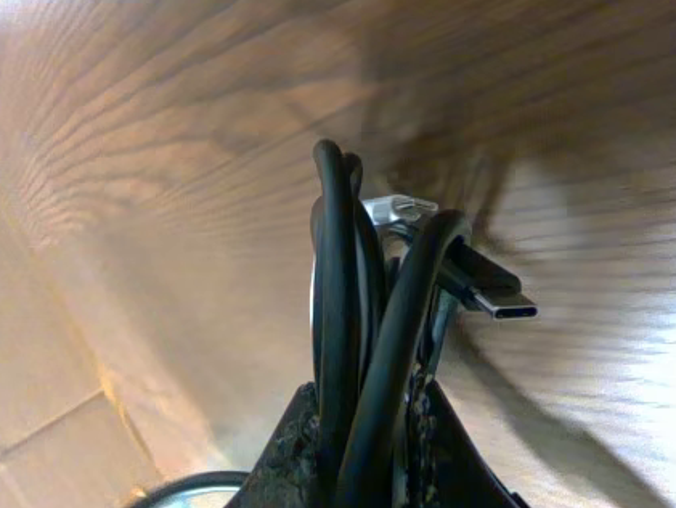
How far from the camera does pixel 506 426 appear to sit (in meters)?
0.16

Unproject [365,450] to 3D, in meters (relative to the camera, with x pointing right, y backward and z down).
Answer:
(0.004, -0.070, 0.026)

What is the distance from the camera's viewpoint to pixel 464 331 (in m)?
0.15

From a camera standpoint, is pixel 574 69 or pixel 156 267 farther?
pixel 156 267

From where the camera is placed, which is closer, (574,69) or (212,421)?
(574,69)

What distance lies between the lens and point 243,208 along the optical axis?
21.9 cm

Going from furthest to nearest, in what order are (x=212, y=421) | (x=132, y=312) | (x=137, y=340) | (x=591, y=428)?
(x=137, y=340) → (x=132, y=312) → (x=212, y=421) → (x=591, y=428)

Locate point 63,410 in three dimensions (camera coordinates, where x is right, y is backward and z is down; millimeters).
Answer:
(-428, -832, 245)

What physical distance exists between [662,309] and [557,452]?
0.205 feet

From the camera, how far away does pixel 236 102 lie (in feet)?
0.61

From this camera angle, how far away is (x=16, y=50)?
362mm

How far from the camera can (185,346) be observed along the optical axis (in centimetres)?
39.2

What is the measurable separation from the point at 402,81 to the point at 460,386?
0.10 metres

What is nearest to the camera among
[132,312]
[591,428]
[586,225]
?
[586,225]

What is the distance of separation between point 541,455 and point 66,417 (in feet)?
2.83

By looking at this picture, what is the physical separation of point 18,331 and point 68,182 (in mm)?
487

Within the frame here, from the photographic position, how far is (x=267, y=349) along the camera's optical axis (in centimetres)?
27.4

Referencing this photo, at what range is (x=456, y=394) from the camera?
6.67 inches

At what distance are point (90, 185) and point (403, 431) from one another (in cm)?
36.9

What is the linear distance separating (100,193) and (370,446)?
13.89 inches

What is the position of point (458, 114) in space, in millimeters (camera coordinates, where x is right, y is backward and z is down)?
(28, -118, -32)

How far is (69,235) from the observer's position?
0.53 metres

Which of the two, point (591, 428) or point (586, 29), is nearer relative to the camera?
point (586, 29)
